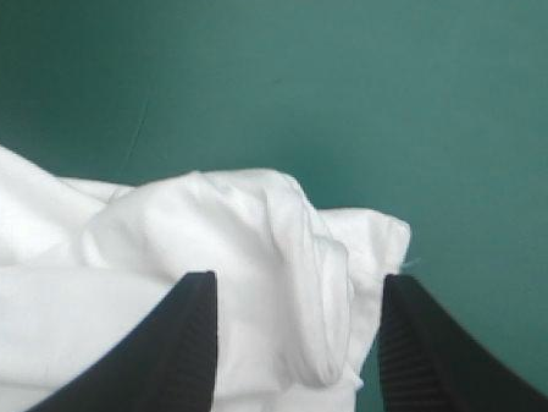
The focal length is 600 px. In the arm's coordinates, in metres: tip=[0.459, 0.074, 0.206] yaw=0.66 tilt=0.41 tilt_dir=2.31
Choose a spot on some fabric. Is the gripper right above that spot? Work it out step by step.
Fabric: at (292, 262)
Spot straight below the gripper: (302, 271)
Error right in the picture ≈ -0.003 m
Error up in the picture ≈ 0.002 m
Picture right, in the arm's axes = (cos(yaw), sin(yaw)) = (cos(0.66), sin(0.66)) = (0.790, 0.613)
Picture up, in the arm's axes = (-sin(yaw), cos(yaw)) = (-0.613, 0.790)
Move = error right · picture right + error up · picture up = -0.003 · (0.790, 0.613) + 0.002 · (-0.613, 0.790) = (-0.004, 0.000) m
Target = tip + move = (0.459, 0.074) + (-0.004, 0.000) = (0.455, 0.074) m
Length of the move = √((-0.004)² + 0.000²) = 0.004 m
Lined up (within 0.02 m)? 0.004 < 0.02, so yes
